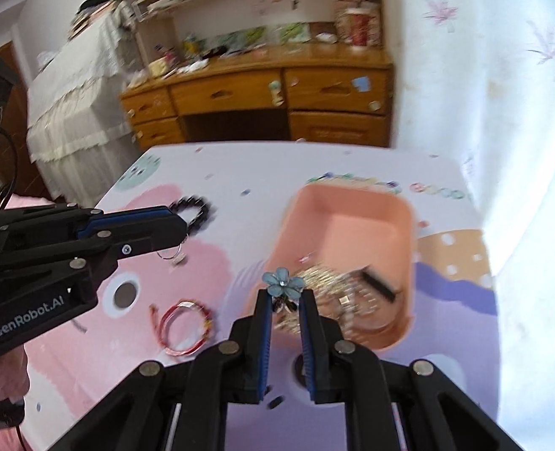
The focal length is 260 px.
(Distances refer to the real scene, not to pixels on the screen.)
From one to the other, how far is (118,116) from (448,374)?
1.539 meters

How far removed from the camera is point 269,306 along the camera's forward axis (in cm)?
10.5

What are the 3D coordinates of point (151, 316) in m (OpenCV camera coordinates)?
(-0.144, 0.104, 0.258)

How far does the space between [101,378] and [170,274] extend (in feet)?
0.530

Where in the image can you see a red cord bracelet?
(187,327)

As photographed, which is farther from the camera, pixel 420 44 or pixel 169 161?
pixel 169 161

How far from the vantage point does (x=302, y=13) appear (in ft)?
3.085

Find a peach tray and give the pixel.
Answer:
(404, 234)

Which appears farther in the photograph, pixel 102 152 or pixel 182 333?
pixel 102 152

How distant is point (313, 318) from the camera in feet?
0.309

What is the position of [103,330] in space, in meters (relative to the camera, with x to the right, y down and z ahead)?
(-0.218, 0.130, 0.250)

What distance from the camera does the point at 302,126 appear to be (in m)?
0.864

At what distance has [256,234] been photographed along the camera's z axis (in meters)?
0.317

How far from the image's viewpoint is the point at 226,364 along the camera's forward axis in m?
0.070

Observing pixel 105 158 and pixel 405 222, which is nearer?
pixel 405 222

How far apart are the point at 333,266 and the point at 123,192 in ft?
1.400

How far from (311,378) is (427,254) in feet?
0.802

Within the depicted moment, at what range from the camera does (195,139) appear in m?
1.114

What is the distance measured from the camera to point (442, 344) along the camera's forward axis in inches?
7.34
